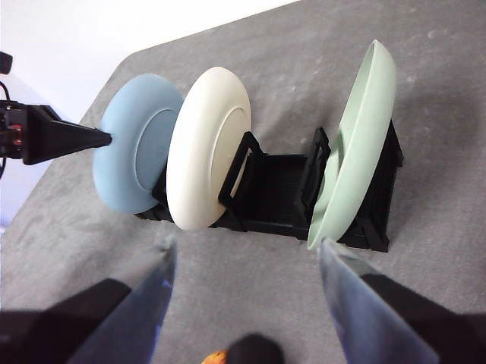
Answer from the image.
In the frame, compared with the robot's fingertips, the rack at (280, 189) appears higher.
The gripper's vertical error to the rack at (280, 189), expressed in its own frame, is 0.105 m down.
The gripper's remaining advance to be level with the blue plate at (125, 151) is 0.291 m.
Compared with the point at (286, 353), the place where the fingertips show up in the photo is higher.
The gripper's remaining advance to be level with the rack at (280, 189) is 0.308 m.
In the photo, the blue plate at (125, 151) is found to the left of the gripper.
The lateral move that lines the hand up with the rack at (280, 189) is 0.043 m right.
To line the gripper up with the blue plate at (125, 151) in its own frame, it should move 0.151 m left and 0.046 m down.
